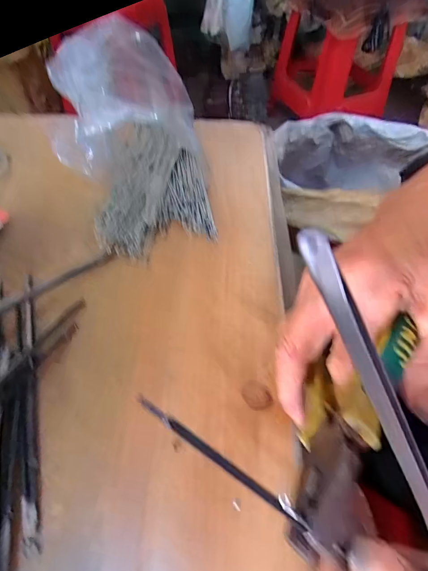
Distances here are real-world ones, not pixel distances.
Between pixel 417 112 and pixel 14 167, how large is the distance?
208.5cm

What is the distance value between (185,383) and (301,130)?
0.557 meters

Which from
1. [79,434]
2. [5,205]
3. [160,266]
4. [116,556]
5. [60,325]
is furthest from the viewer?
[5,205]

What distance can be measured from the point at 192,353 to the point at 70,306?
10.1 centimetres

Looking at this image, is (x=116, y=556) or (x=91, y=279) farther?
(x=91, y=279)

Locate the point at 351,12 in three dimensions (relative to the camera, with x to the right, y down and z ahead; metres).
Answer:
(0.491, -0.975, 1.246)

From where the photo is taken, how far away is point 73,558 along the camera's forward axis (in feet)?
0.596

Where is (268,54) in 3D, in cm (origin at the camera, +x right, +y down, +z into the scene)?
(32.0, -135.8, 205.0)

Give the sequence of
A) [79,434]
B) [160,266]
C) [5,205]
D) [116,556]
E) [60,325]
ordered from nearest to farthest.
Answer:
[116,556] → [79,434] → [60,325] → [160,266] → [5,205]

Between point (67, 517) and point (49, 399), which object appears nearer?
point (67, 517)

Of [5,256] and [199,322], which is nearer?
[199,322]

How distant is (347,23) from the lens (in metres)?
1.212

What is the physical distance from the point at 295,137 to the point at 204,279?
1.490 feet

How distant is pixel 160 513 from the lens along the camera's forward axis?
0.195 m

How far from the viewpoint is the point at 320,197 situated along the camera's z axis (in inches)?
17.18

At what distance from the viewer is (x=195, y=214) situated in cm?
32.2

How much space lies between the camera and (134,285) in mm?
280

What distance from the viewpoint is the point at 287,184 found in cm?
45.6

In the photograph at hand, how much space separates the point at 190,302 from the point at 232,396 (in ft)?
0.260

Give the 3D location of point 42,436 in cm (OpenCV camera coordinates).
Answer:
(-10.5, 9.2, 21.3)

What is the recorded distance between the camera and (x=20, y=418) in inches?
8.47

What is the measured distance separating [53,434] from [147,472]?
62mm

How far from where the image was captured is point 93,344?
0.249m
